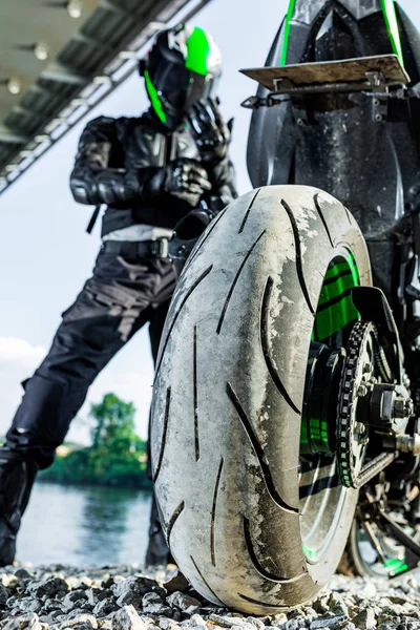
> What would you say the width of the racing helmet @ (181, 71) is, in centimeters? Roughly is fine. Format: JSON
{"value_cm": 28}
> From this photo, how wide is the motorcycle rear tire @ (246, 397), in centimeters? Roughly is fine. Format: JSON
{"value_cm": 23}
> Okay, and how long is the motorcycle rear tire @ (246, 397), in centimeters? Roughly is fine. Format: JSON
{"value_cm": 65}
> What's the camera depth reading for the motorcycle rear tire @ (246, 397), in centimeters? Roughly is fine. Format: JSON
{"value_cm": 171}
